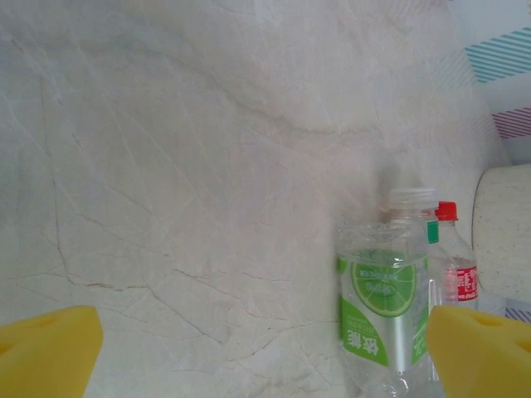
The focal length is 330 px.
Query: If the gripper was sweeping leftward in the camera view to line up with the red-cap bottle at (x=452, y=265) and stopped now, which describes its error, overshot or stopped short?
Result: Overshot
Query: Measured horizontally, which side edge of the photo is a shorter distance from the red-cap bottle at (x=452, y=265): left or right?
Result: Right
